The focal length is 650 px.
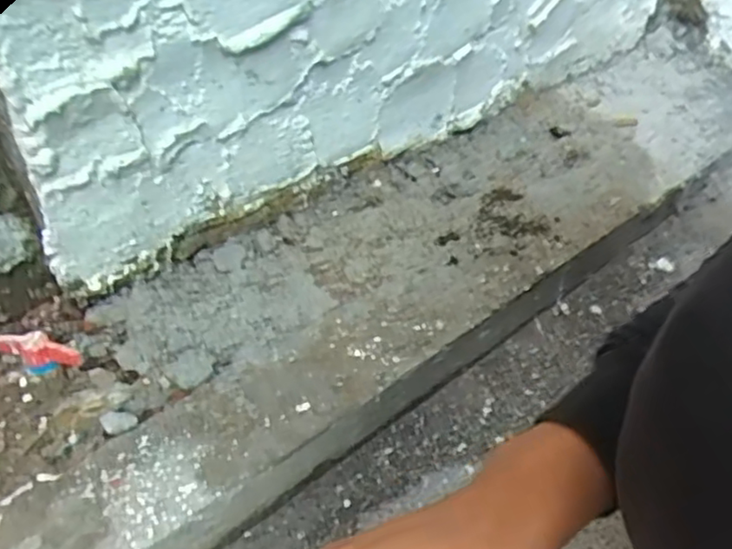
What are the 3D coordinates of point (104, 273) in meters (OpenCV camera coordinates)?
(-0.224, -0.001, 0.566)

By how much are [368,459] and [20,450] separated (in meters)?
0.257

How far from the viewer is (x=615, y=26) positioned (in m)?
0.912

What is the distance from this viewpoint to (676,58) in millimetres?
936

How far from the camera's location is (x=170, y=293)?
0.589 meters

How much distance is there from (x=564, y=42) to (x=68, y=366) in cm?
69.5

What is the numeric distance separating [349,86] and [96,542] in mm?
448

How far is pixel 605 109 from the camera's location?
86.4cm

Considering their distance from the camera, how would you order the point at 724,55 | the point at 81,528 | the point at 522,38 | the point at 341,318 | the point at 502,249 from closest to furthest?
the point at 81,528
the point at 341,318
the point at 502,249
the point at 522,38
the point at 724,55

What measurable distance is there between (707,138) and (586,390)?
0.613 m

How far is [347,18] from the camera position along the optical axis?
598 millimetres

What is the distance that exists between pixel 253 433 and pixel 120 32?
304 mm

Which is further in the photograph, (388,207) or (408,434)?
(388,207)

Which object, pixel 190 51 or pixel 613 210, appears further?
pixel 613 210

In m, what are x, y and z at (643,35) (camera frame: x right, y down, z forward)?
(0.416, -0.359, 0.967)

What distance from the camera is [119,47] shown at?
47.5 cm

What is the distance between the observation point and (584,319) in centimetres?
65.3

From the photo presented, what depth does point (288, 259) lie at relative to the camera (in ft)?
2.066

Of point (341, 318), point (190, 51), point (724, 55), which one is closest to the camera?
point (190, 51)

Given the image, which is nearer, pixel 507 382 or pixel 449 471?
pixel 449 471

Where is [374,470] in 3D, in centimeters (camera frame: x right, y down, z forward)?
(0.7, 15.6, 52.5)

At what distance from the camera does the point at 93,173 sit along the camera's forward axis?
1.670 ft

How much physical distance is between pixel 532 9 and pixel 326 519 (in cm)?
61.3
